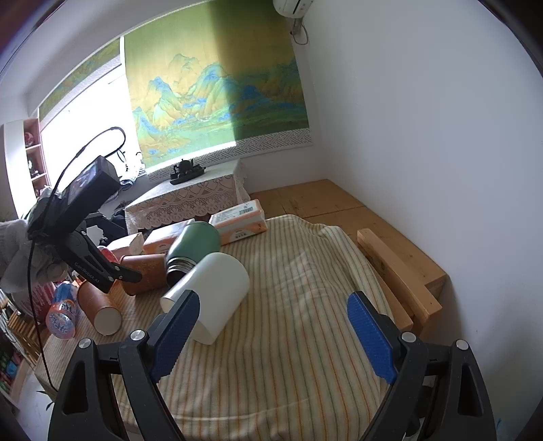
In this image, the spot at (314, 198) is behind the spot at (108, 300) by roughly 1213mm.
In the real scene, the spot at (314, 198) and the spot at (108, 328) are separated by 1403mm, point to point.
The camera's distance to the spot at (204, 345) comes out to 213mm.
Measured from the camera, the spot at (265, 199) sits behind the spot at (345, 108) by 540mm.
